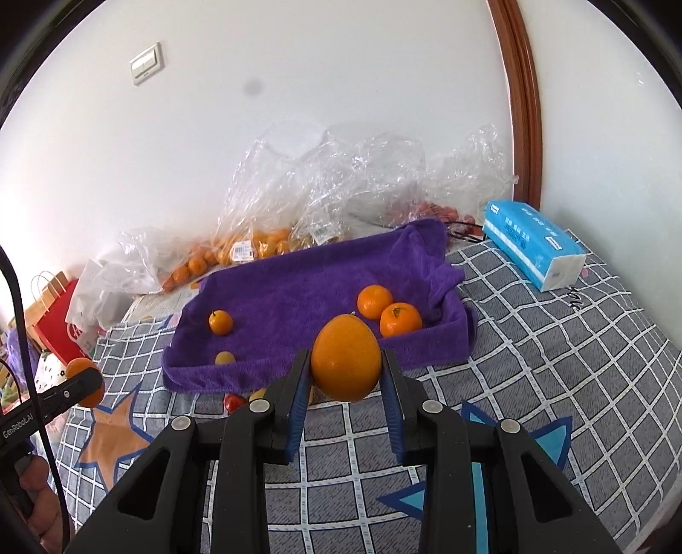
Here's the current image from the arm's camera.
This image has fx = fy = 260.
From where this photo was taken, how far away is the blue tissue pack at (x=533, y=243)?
26.1 cm
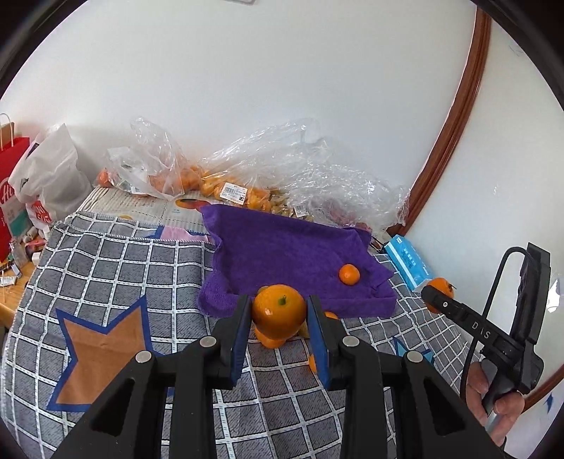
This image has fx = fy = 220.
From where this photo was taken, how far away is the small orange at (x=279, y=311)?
9.6 cm
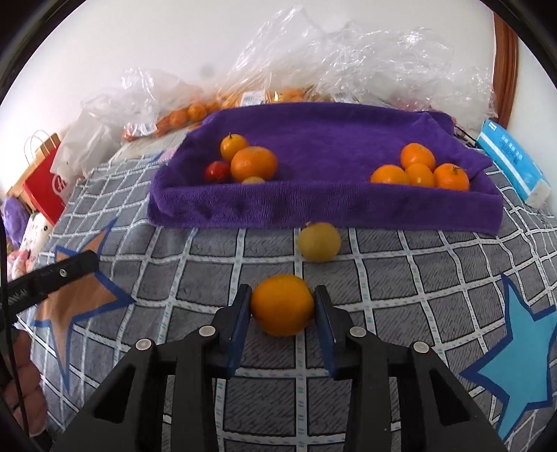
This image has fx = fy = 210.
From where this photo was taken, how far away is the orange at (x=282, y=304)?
10.0 cm
